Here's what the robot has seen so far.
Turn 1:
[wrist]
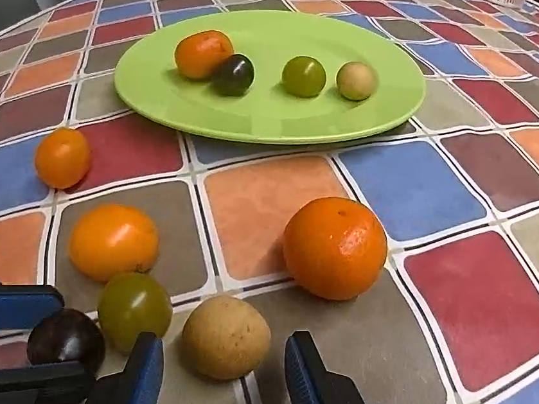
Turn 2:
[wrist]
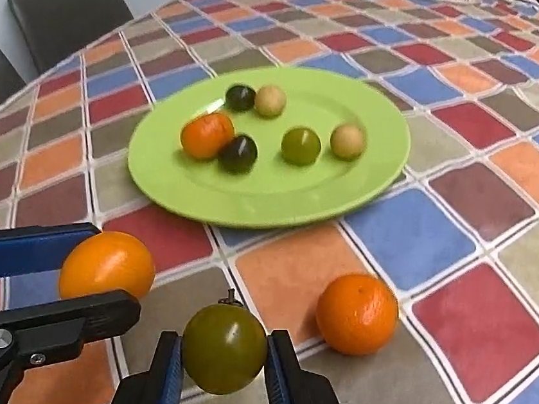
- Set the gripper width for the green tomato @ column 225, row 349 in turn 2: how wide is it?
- 27 mm
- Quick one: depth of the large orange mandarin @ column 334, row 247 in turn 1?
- 133 mm
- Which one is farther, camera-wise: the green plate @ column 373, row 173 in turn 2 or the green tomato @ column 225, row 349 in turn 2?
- The green plate
